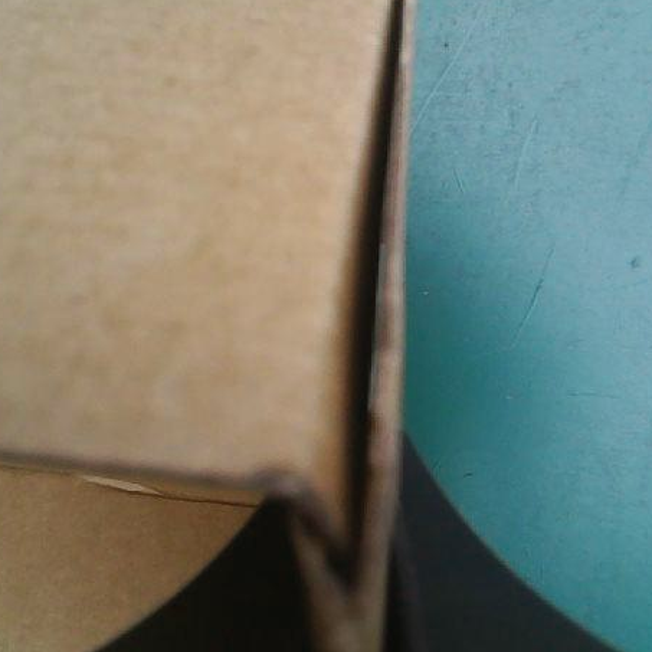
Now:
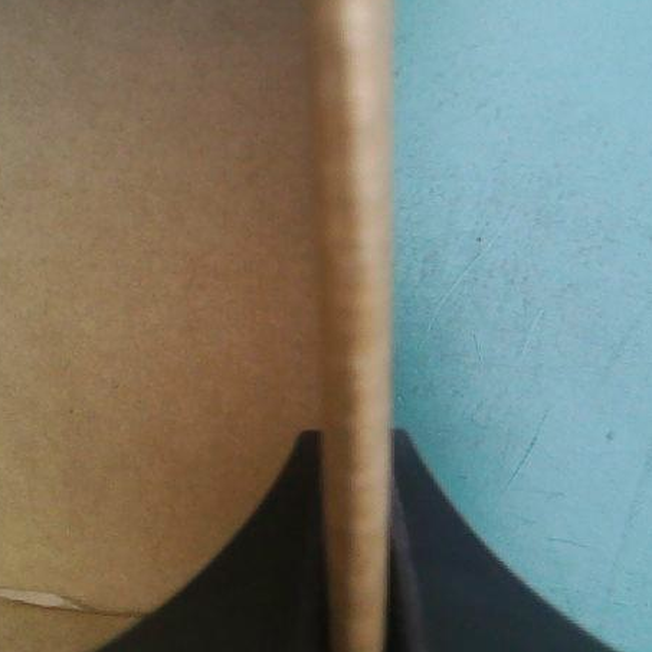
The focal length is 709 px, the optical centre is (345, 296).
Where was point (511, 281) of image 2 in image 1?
[492, 91]
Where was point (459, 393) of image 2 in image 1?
[445, 241]
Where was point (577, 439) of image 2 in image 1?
[594, 273]
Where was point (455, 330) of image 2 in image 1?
[430, 165]
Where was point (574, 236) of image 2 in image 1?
[567, 17]
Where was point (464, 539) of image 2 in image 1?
on the gripper
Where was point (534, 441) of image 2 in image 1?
[541, 283]
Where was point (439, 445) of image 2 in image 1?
[428, 305]
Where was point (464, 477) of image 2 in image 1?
[461, 337]
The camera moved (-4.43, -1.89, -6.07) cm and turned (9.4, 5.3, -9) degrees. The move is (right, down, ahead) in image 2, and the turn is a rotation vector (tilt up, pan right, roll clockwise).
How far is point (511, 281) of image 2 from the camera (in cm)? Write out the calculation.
In image 1: (492, 91)
Lens distortion: small
Without the rotation = (492, 91) rotated by (-9.4, -5.3, 9) degrees = (441, 233)
Parallax in x = 441 - 511 = -70 px
Pixels from centre = 441 - 345 = 96 px
Depth = (focal length × move right - pixels from centre × move ahead) / parallax = (709 × (-4.43) - 96 × (-6.07)) / (-70) = (-3140.87 - (-582.72)) / (-70) = -2558.15 / (-70) = 36.5 cm
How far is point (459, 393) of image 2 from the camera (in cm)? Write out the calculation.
In image 1: (445, 241)
Lens distortion: small
Without the rotation = (445, 241) rotated by (-9.4, -5.3, 9) degrees = (377, 368)
Parallax in x = 377 - 459 = -82 px
Pixels from centre = 377 - 345 = 32 px
Depth = (focal length × move right - pixels from centre × move ahead) / parallax = (709 × (-4.43) - 32 × (-6.07)) / (-82) = (-3140.87 - (-194.24)) / (-82) = -2946.63 / (-82) = 35.9 cm
